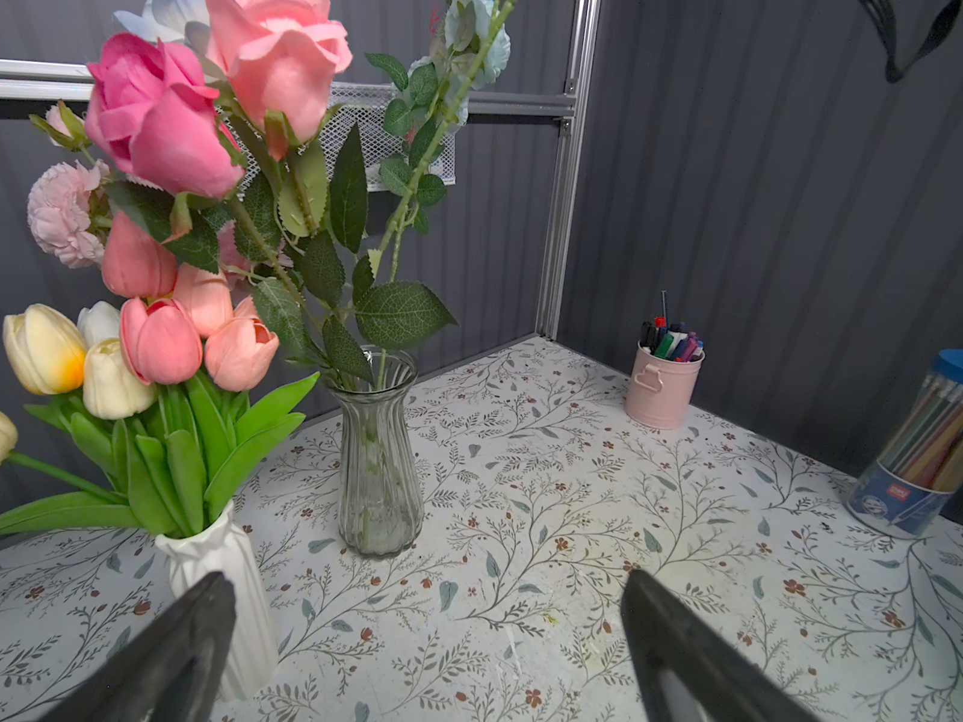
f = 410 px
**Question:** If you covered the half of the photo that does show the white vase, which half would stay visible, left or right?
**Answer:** right

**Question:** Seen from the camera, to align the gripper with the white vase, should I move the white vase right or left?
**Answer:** right

